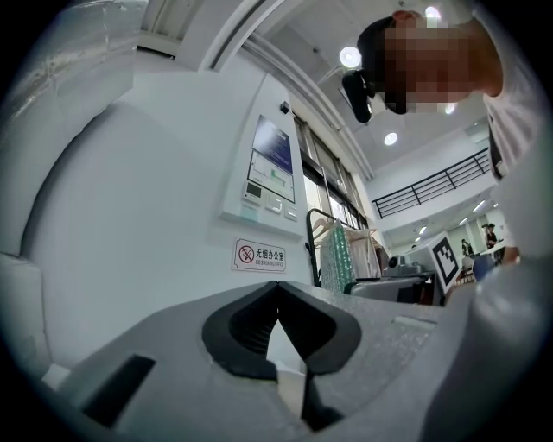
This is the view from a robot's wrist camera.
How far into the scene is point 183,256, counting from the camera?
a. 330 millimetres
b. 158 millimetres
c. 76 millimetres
a
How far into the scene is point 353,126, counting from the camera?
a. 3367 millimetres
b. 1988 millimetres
a
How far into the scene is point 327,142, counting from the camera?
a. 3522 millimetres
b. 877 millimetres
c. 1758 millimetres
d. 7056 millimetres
a
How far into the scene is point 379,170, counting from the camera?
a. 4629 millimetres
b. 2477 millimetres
a
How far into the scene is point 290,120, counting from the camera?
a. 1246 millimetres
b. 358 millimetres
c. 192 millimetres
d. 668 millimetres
a
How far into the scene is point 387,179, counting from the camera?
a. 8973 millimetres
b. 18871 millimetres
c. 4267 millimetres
c
